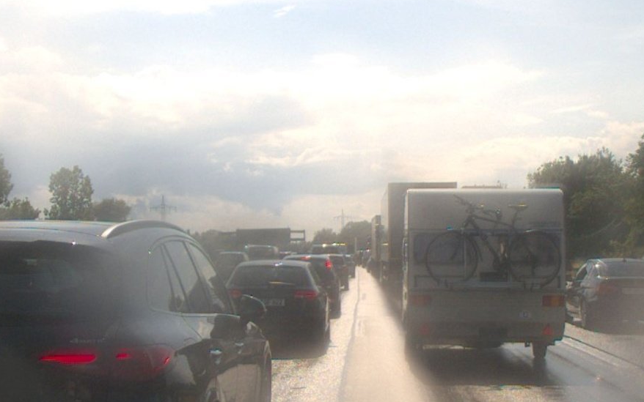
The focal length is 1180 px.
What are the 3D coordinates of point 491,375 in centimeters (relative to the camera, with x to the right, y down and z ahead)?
(222, 218, 1551)

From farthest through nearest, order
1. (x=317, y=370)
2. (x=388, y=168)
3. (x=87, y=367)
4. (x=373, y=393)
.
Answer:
(x=388, y=168) → (x=317, y=370) → (x=373, y=393) → (x=87, y=367)

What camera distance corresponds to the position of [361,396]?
12518 millimetres

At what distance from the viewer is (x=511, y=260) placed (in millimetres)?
15627

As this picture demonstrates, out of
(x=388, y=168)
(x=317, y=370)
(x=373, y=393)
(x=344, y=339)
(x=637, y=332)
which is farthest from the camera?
(x=388, y=168)

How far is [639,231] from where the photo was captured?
2826 inches

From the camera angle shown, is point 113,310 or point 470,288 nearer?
point 113,310

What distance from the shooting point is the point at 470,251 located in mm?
15961

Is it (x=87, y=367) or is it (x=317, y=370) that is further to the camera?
(x=317, y=370)

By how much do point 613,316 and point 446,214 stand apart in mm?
8682

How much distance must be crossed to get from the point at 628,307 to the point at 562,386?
10189 millimetres

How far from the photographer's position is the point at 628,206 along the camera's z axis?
74.7 m

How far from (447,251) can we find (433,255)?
0.19m

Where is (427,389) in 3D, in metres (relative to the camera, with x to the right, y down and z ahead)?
(1.22, 2.09, 13.69)

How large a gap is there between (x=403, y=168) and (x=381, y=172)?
2.91 feet

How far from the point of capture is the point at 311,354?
59.0 feet

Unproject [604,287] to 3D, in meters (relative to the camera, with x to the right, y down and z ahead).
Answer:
(5.61, 1.65, 23.59)

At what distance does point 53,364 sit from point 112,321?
30 centimetres

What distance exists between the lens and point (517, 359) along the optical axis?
55.6 ft

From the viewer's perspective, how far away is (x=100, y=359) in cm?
458

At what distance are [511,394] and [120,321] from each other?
341 inches

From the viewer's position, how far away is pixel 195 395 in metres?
4.91

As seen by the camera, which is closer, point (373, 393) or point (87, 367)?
point (87, 367)
